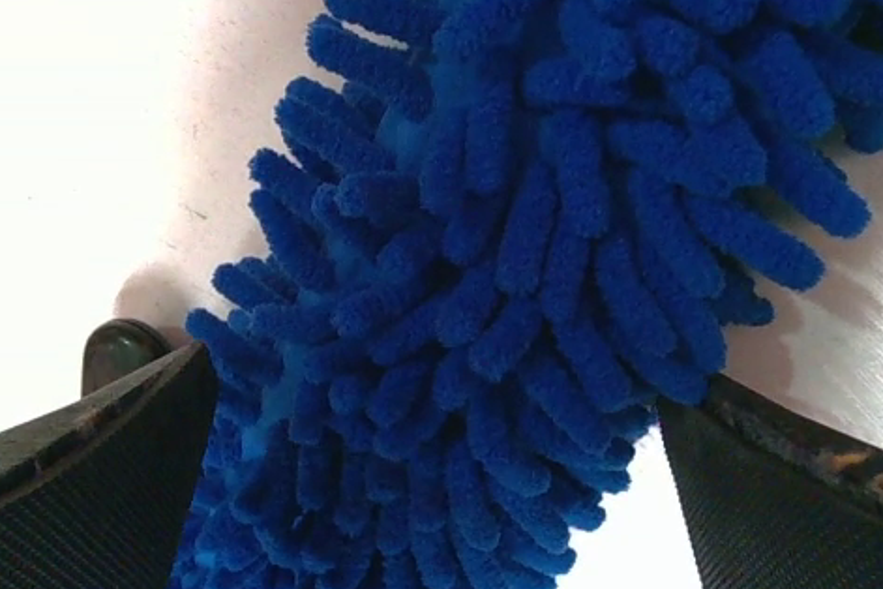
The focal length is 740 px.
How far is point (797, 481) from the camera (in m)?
0.094
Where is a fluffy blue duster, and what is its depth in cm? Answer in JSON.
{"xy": [520, 233], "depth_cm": 11.4}
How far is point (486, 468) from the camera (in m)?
0.126
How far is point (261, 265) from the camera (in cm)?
15.6
